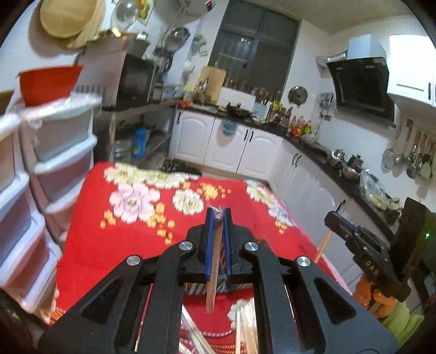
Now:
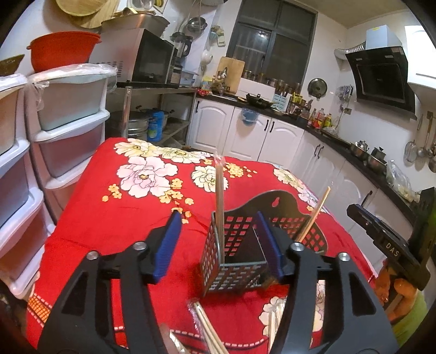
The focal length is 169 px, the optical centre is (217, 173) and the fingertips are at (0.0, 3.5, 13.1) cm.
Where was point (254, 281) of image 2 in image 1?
[222, 287]
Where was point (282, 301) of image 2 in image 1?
[247, 302]
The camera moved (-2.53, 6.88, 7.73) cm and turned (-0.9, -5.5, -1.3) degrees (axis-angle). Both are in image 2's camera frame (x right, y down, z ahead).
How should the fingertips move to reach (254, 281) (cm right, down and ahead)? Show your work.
Same point in image 1: (222, 287)
Lens distortion: too large to triangulate
Depth: about 20.9 cm
Right of the camera: about 5.6 cm
Down from the camera: about 16.1 cm
Offset = (right, down, depth) - fingertips = (5.6, 16.1, 20.9) - (0.0, 3.5, 13.1) = (5.6, 12.6, 7.8) cm
Is that point where the fingertips would close? no
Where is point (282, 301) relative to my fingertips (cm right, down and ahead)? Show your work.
Same point in image 1: (247, 302)
Lens distortion: too large to triangulate
Depth: about 21.4 cm
Right of the camera: about 11.4 cm
Down from the camera: about 22.2 cm
Offset = (right, down, depth) - fingertips = (11.4, 22.2, 21.4) - (0.0, 3.5, 13.1) = (11.4, 18.7, 8.3) cm
Is that point where the fingertips would close? no
